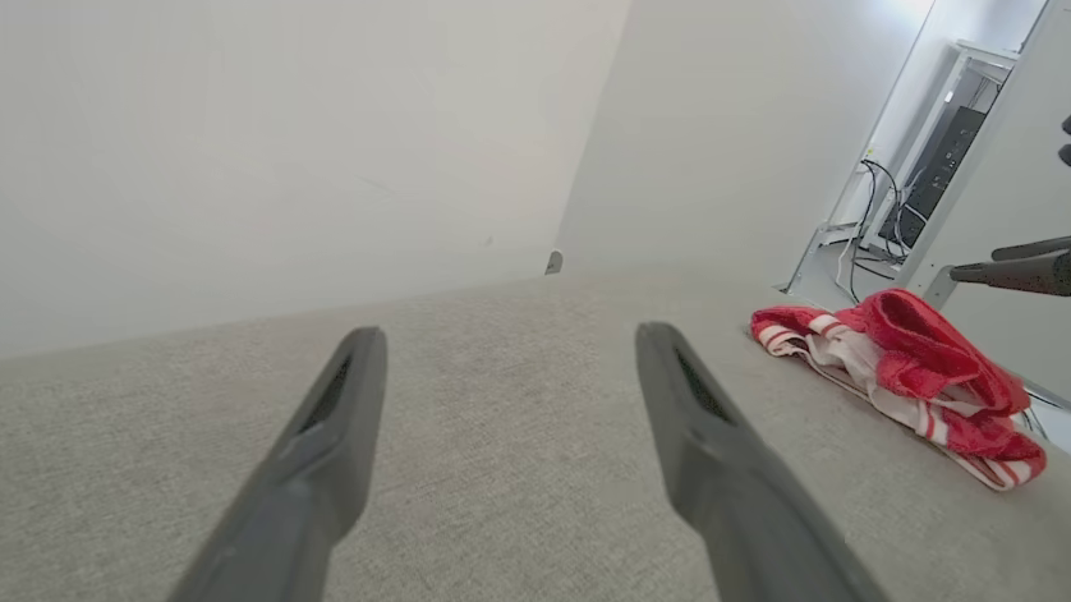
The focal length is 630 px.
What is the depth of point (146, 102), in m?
0.364
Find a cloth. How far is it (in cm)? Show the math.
Pixel: (883, 348)
Endpoints: (885, 413), (944, 318)
Size in the image = √((944 - 885)² + (413 - 318)²) = 112 px
Actual size ≈ 6.9 cm
Distance = focal length × actual size / size in the image = 630 × 6.9 / 112 = 38.8 cm
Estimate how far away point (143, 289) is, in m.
0.404
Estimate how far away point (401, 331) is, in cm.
33.9
